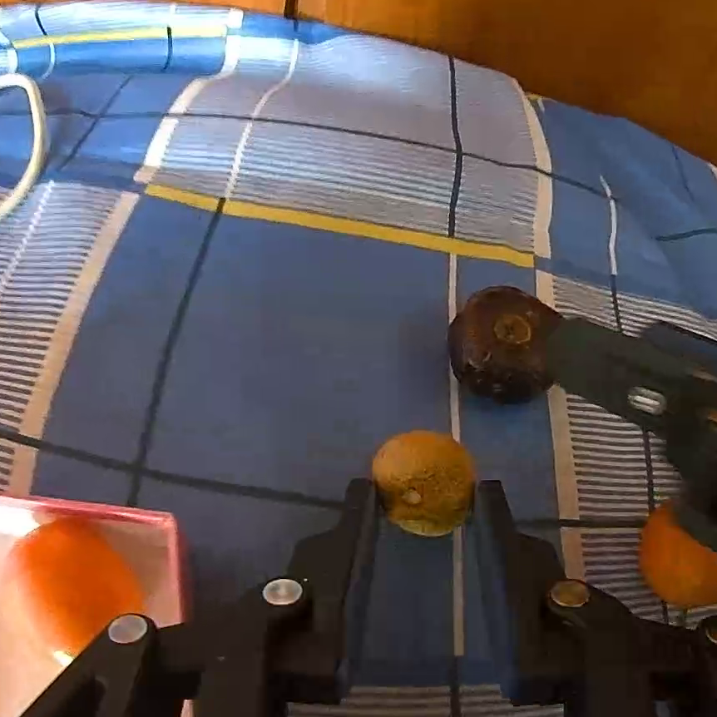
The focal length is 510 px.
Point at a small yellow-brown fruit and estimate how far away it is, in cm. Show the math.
Pixel: (422, 481)
Opposite edges: (424, 430), (424, 536)
Span in pixels = 536 - 430 = 106 px
True span ≈ 2.7 cm
Depth = focal length * true span / span in pixels = 510 * 2.7 / 106 = 13.0 cm
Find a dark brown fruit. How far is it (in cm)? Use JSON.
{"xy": [503, 346], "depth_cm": 16.5}
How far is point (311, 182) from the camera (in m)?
0.199
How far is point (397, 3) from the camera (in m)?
0.251
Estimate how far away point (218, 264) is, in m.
0.171
